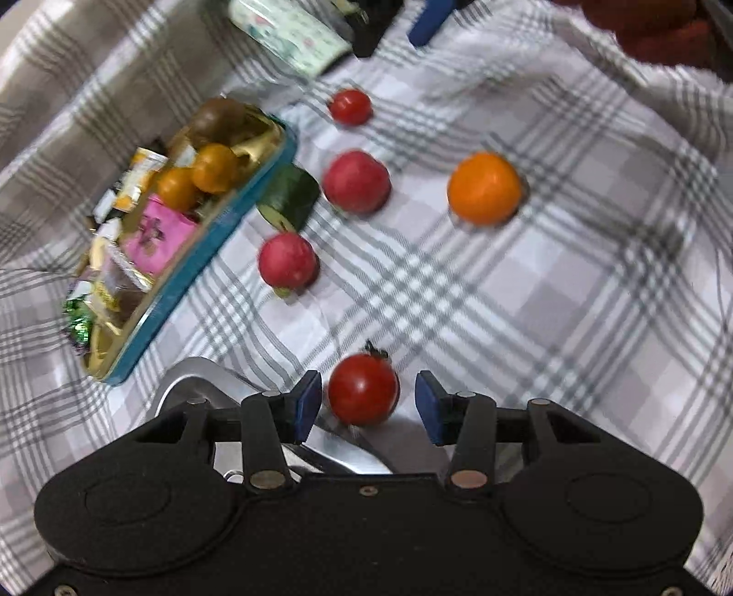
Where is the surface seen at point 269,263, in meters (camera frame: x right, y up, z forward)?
(-0.059, 0.020, 0.193)

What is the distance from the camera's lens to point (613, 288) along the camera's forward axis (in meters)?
0.147

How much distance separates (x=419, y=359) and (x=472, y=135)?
158 mm

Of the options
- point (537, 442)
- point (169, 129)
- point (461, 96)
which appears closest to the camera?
point (537, 442)

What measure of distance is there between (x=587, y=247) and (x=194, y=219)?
0.283m

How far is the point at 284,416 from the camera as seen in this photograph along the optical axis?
0.330 feet

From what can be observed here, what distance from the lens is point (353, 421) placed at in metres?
0.150

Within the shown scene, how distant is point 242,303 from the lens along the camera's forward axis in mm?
229

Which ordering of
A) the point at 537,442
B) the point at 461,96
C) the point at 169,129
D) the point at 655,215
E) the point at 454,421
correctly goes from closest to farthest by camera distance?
the point at 537,442, the point at 454,421, the point at 655,215, the point at 461,96, the point at 169,129

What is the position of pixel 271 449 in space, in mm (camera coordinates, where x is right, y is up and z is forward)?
(-23, -35, 71)

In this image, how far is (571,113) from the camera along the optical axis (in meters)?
0.192

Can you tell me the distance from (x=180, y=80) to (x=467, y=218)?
0.396 meters

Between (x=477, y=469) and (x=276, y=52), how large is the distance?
16.02 inches

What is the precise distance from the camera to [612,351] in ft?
0.450

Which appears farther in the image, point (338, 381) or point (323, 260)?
point (323, 260)

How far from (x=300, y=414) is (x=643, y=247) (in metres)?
0.194

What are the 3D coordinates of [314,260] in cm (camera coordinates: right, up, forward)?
(-3.4, 2.3, 20.6)

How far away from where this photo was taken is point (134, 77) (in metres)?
0.252

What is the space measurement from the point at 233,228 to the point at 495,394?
8.72 inches

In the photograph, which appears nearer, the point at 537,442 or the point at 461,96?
the point at 537,442

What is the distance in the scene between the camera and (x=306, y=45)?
0.917ft

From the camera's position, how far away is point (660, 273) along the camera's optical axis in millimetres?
138

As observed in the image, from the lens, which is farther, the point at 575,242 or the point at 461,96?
the point at 461,96
